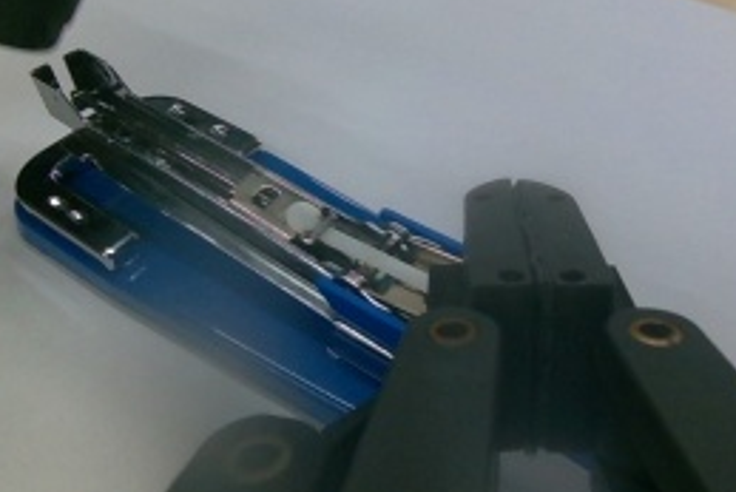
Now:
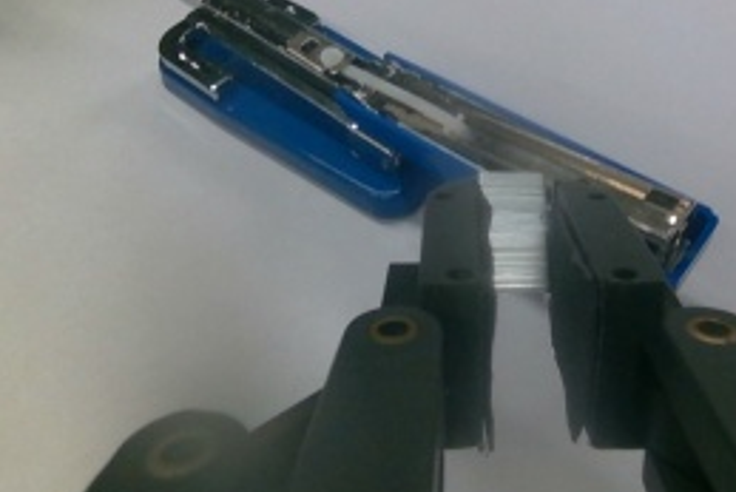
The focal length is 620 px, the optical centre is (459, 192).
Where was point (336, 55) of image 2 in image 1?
[310, 213]
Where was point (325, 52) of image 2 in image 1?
[292, 209]
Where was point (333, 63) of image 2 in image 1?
[306, 227]
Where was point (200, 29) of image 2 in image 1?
[84, 162]
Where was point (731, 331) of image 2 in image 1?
on the gripper
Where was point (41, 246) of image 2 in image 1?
out of view
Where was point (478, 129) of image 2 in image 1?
hidden
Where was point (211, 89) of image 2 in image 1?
[105, 254]
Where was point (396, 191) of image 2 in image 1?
hidden
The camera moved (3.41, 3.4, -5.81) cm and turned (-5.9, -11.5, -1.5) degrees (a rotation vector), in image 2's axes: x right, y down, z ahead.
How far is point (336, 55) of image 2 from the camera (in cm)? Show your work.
Match in image 1: (310, 213)
Lens distortion: small
Without the rotation = (310, 213) rotated by (5.9, 11.5, 1.5) degrees = (437, 147)
Parallax in x = 437 − 336 = 101 px
Pixels from centre = 437 − 459 = -22 px
Depth = (focal length × move right − pixels from centre × move ahead) / parallax = (620 × 3.41 − (-22) × (-5.81)) / 101 = (2114.2 − 127.82) / 101 = 1986.38 / 101 = 19.7 cm
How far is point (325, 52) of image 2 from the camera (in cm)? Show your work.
Match in image 1: (292, 209)
Lens distortion: small
Without the rotation = (292, 209) rotated by (5.9, 11.5, 1.5) degrees = (421, 143)
Parallax in x = 421 − 325 = 96 px
Pixels from centre = 421 − 459 = -38 px
Depth = (focal length × move right − pixels from centre × move ahead) / parallax = (620 × 3.41 − (-38) × (-5.81)) / 96 = (2114.2 − 220.78) / 96 = 1893.42 / 96 = 19.7 cm
